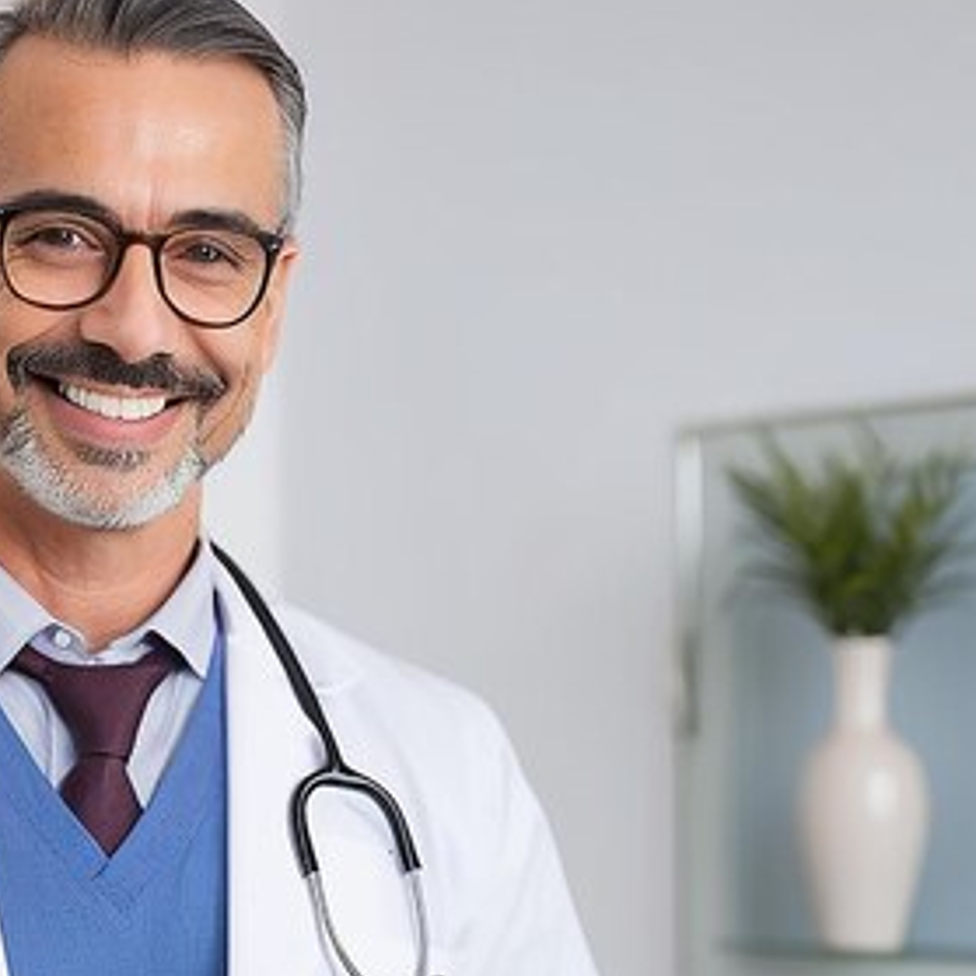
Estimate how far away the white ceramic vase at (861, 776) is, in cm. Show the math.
Edge pixels: (861, 636), (861, 954)
Real size ≈ 31.4 cm
Size in the image = 954 − 636 = 318 px
Focal length ≈ 2330 px
Distance = focal length × real size / size in the image = 2330 × 31.4 / 318 = 230.1 cm
